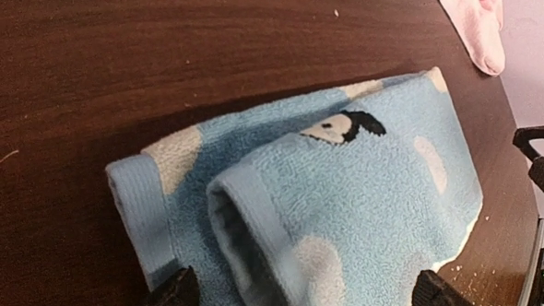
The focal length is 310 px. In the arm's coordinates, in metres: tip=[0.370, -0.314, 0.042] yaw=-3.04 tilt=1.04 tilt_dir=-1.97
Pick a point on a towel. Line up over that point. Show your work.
Towel: at (330, 218)
Where the gripper would land: (296, 288)
Offset right in the image: about 0.017 m
Offset up in the image: about 0.026 m
Image right, in the arm's axes = (cos(yaw), sin(yaw)) = (cos(-3.04), sin(-3.04)) = (-0.995, -0.101)
Image up, in the arm's axes = (-sin(yaw), cos(yaw)) = (0.101, -0.995)
Move = offset right * image right + offset up * image up = 0.017 * (-0.995, -0.101) + 0.026 * (0.101, -0.995) = (-0.014, -0.028) m
New position = tip + move = (0.370, -0.314) + (-0.014, -0.028) = (0.356, -0.342) m
Length of the move = sqrt((-0.014)^2 + (-0.028)^2) = 0.031 m
Lined up before moving (within 0.02 m)? 0.031 >= 0.02, so no
